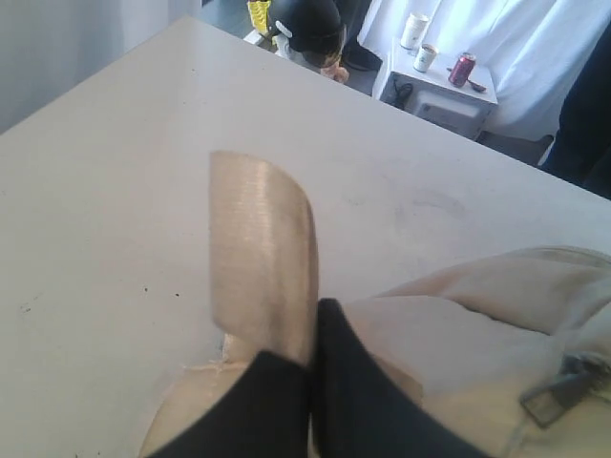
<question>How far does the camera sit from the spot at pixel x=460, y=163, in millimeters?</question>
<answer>About 593 mm.</answer>
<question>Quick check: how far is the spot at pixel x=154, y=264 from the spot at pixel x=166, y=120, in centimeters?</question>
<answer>About 20.1 cm.</answer>
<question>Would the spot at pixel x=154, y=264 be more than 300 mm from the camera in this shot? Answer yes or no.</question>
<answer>Yes.</answer>
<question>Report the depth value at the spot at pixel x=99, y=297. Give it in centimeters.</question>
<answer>About 35.7 cm.</answer>
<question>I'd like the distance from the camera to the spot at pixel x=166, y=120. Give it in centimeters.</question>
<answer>About 52.5 cm.</answer>
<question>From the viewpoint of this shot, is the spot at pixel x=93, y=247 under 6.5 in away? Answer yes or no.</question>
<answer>No.</answer>
